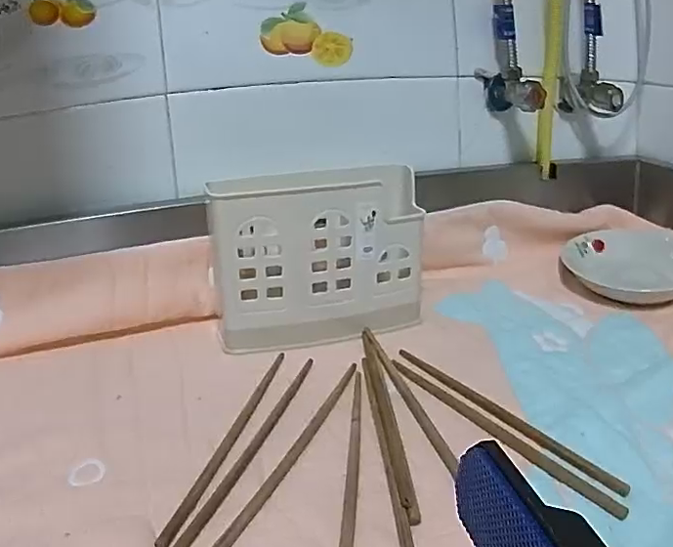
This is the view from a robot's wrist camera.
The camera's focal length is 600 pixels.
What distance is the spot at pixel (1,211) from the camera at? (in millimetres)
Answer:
524 millimetres
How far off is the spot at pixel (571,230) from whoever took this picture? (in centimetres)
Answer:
71.6 centimetres
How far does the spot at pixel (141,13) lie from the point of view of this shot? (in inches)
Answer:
20.4 inches
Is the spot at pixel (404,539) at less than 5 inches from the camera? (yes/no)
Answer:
No
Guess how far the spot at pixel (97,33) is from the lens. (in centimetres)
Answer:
50.9 centimetres
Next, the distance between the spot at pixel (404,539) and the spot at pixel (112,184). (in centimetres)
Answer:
43.2 centimetres
